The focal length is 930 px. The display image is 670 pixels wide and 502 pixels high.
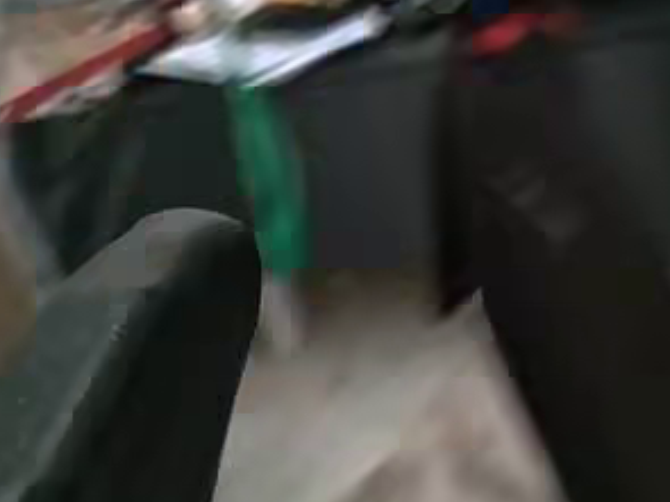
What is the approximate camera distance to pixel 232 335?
3.88 inches

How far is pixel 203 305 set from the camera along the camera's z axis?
0.282 ft

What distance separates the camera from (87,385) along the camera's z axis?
72mm

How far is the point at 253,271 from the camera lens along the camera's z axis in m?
0.109

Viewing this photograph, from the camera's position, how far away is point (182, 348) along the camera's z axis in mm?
81

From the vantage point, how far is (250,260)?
0.352 ft

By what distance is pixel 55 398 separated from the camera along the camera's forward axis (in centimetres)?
7.2

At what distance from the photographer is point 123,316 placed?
0.076 m
